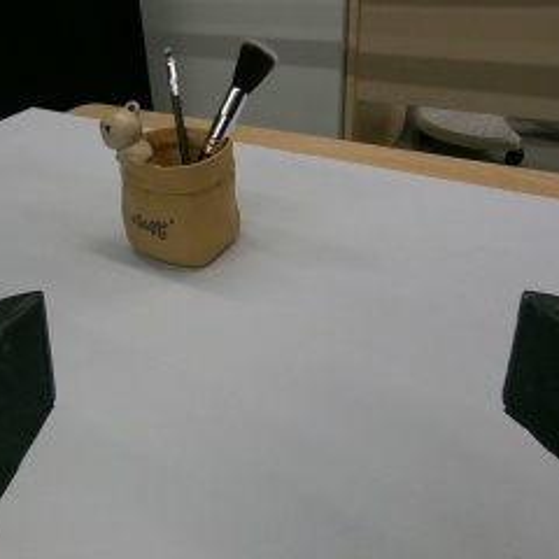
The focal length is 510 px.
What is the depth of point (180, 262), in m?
0.348
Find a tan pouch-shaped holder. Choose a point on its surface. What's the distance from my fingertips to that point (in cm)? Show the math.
Where the fingertips would meet: at (272, 308), depth ≈ 11.2 cm
Tan pouch-shaped holder: at (180, 196), depth ≈ 32.1 cm
Forward = object depth − fingertip depth = 32.1 − 11.2 = 20.9 cm
Right of the fingertips ≈ -4.1 cm
Down from the fingertips ≈ -5.8 cm
Total distance = √(forward² + right² + down²) = √(20.9² + (-4.1)² + (-5.8)²) = 22.1 cm
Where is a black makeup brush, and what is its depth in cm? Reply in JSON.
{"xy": [259, 59], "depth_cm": 32.3}
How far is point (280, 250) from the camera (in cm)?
36.2
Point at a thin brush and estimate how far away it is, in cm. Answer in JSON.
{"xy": [182, 145], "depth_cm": 34.7}
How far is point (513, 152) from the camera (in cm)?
176.9
